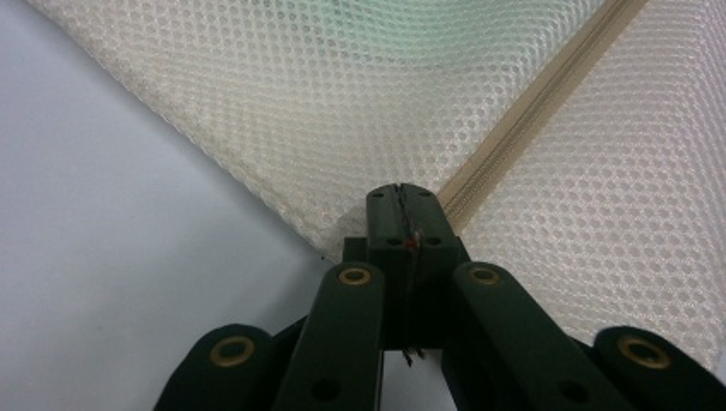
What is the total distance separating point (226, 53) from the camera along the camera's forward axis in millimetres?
131

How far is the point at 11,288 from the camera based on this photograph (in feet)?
0.328

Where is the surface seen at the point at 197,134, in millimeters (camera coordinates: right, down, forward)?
(-53, -23, 119)

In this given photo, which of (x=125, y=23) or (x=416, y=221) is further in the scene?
(x=125, y=23)

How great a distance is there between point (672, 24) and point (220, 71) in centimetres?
18.5

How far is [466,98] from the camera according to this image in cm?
13.0

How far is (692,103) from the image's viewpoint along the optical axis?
5.53 inches

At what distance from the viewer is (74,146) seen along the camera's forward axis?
0.119 metres

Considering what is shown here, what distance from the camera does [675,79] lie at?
0.144 m

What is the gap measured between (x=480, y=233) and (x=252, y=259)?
0.065 meters

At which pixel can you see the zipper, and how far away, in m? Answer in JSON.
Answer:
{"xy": [533, 107], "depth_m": 0.136}

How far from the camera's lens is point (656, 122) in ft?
0.442

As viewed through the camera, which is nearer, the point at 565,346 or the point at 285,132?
the point at 565,346

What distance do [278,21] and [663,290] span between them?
14.7 centimetres

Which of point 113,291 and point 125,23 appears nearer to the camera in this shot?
point 113,291

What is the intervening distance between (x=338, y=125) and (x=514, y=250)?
0.230 ft

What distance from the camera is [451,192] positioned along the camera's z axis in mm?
105

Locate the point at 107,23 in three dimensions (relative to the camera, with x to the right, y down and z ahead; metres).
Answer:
(-0.088, -0.063, 0.127)
